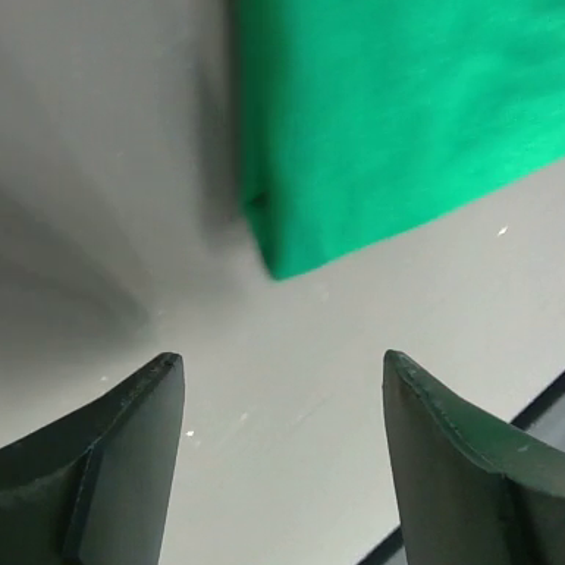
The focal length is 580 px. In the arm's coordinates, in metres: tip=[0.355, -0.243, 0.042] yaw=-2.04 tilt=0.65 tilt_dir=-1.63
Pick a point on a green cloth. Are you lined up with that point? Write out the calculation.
Green cloth: at (418, 72)
Spot straight below the gripper: (229, 314)
Error right in the image ≈ 0.041 m
Error up in the image ≈ 0.067 m
Image right, in the arm's axes = (cos(yaw), sin(yaw)) = (cos(-2.04), sin(-2.04)) = (-0.452, -0.892)
Image up, in the arm's axes = (-sin(yaw), cos(yaw)) = (0.892, -0.452)
Move = error right · image right + error up · image up = 0.041 · (-0.452, -0.892) + 0.067 · (0.892, -0.452) = (0.041, -0.067) m
Target = tip + move = (0.355, -0.243) + (0.041, -0.067) = (0.396, -0.310) m
Distance to move = √(0.041² + (-0.067)²) = 0.079 m
Lined up (within 0.02 m)? 0.079 ≥ 0.02, so no
